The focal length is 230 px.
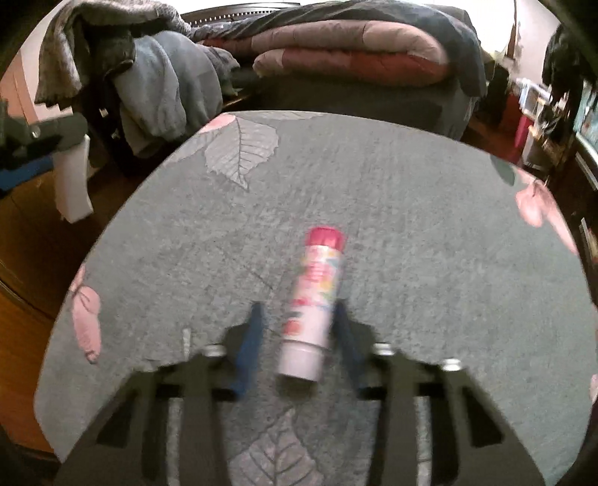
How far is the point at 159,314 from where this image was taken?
13.0 centimetres

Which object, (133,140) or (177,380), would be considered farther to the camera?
(133,140)

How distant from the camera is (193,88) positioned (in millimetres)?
428

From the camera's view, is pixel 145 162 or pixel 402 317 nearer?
pixel 402 317

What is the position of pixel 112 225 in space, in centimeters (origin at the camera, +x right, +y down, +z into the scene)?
(-20.6, -2.5, 19.0)

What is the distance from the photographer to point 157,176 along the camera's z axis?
0.760ft

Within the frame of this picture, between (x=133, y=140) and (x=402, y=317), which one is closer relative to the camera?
(x=402, y=317)

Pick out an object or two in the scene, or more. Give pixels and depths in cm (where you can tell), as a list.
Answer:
- box [73,183]
- small bottle [316,299]: 11.0 cm
- grey leaf-print tablecloth [430,224]: 15.9 cm

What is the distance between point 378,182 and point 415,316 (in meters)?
0.120

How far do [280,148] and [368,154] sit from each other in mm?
94

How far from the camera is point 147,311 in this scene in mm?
131

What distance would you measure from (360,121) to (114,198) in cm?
150.4

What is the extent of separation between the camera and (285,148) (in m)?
0.233

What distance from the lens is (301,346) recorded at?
0.098m

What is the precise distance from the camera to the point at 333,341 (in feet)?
0.381

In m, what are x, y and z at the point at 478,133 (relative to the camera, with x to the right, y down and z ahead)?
(1.534, -0.983, 1.335)

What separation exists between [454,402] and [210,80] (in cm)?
70.2

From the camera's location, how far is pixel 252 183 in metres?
0.200
